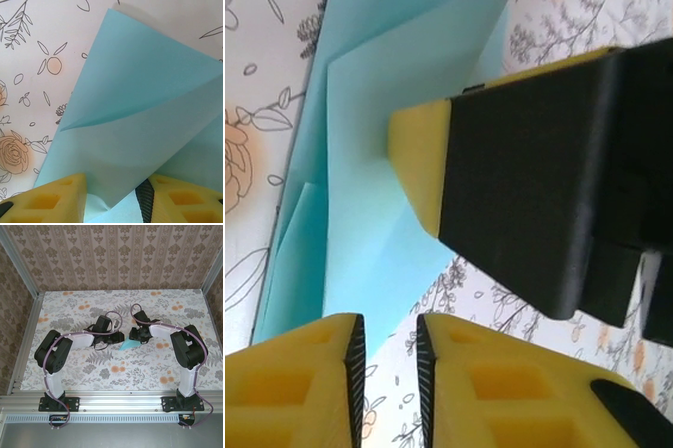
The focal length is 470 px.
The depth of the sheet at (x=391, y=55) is 15.7 cm.
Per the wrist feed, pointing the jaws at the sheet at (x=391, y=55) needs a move up.
